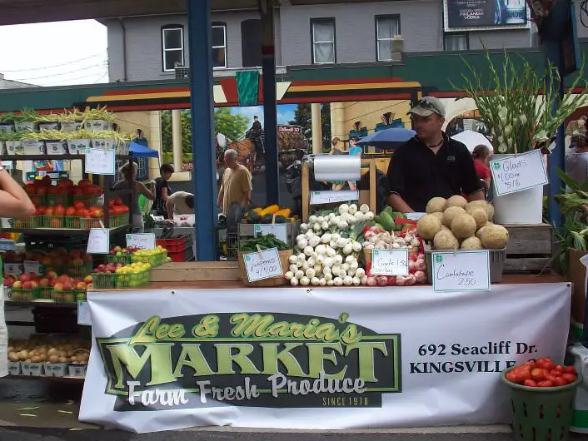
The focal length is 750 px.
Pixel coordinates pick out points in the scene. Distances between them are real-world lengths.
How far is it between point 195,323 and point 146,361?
39cm

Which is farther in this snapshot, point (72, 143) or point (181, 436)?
point (72, 143)

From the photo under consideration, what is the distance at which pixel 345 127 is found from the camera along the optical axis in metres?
22.8

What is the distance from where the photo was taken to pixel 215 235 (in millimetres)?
6537

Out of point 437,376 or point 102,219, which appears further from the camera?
point 102,219

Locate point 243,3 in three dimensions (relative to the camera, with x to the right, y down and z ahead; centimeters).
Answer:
(-71, -303, 1054)

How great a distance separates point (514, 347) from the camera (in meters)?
4.45

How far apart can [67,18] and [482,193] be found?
7178 millimetres

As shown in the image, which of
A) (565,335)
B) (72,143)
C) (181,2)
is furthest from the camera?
(181,2)

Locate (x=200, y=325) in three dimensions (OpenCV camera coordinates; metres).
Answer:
(-0.58, 0.65, 4.56)

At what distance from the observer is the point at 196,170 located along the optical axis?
21.7 feet

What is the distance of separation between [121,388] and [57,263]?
1.47 m

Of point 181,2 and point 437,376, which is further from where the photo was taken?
point 181,2

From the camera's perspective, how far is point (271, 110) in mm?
11063

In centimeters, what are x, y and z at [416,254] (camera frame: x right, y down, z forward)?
(75, 21, 462)

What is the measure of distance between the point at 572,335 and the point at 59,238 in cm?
390

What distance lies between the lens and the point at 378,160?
2019 cm

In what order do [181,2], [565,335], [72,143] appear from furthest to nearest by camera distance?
[181,2] > [72,143] > [565,335]

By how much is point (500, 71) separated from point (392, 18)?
722cm

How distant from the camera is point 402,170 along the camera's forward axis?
18.9 feet

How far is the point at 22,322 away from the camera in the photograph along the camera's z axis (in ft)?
20.7

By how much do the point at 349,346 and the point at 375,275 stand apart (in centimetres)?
45

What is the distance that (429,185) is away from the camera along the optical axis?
5701 mm
